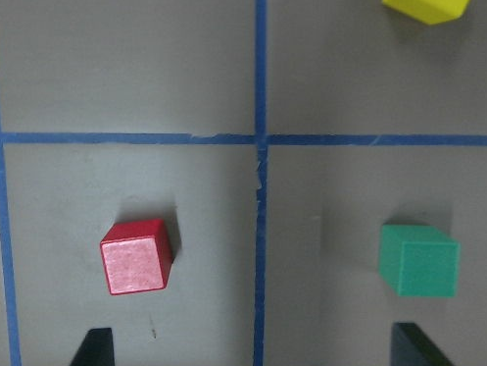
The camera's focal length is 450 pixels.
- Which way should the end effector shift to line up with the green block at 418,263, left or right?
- right
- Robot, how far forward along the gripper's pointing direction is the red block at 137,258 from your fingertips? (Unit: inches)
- 7.6 in
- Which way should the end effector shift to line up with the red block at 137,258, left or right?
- left
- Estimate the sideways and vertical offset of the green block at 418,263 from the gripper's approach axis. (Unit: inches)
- right by 6.1 in and down by 1.5 in
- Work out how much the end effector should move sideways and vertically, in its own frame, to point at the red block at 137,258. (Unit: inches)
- left by 2.8 in and down by 1.2 in
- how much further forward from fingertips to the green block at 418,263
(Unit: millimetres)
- 207 mm
